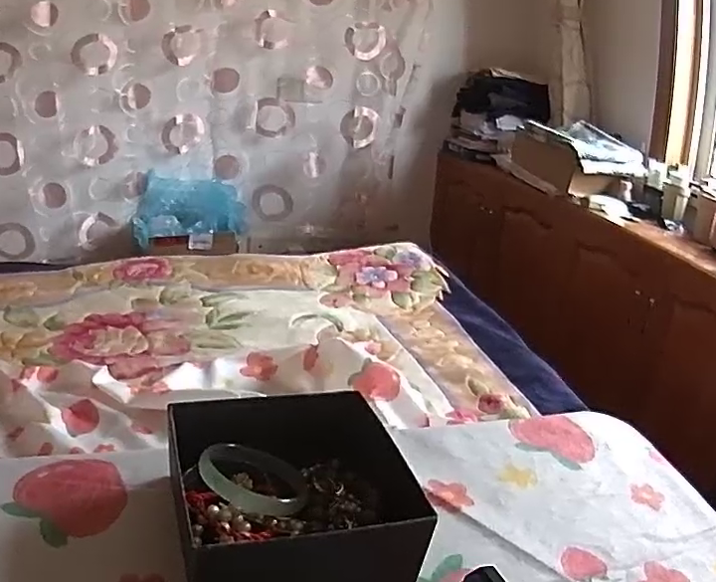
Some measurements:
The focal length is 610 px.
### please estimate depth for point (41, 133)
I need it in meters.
1.8

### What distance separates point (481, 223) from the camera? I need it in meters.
2.2

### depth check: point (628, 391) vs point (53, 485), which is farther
point (628, 391)

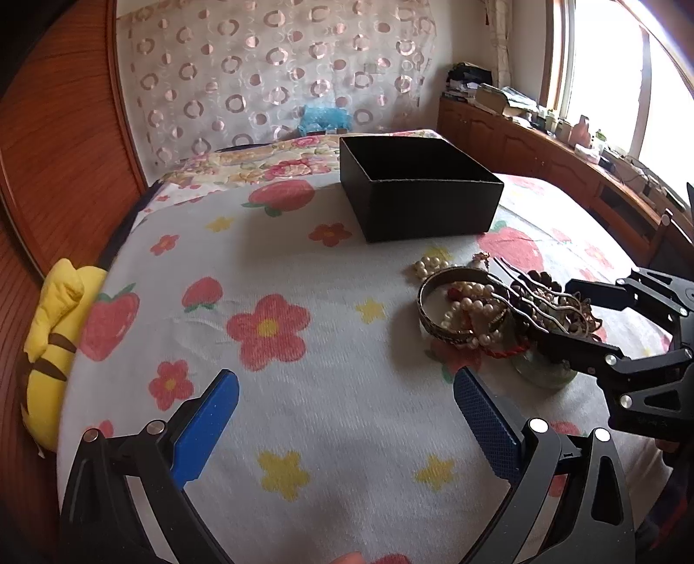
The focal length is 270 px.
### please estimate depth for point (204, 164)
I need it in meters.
1.0

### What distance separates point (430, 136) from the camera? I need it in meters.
1.2

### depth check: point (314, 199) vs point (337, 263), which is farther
point (314, 199)

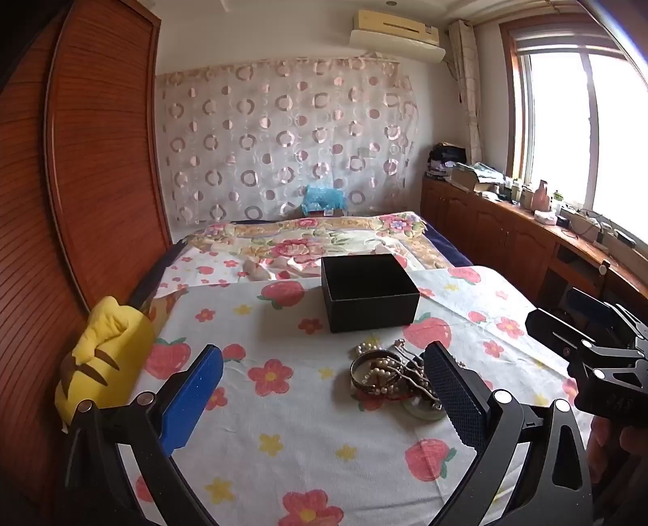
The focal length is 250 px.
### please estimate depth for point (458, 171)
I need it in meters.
1.6

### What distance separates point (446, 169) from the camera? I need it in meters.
1.9

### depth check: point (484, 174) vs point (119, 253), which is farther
point (484, 174)

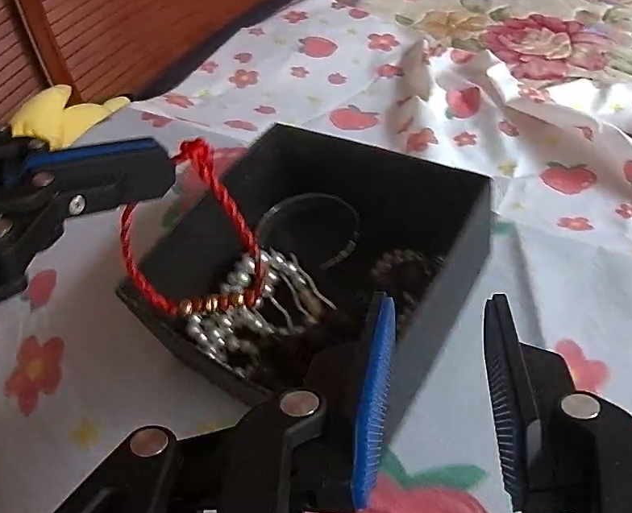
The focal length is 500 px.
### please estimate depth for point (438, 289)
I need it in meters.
0.2

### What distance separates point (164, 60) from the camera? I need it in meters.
1.0

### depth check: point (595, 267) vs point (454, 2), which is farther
point (454, 2)

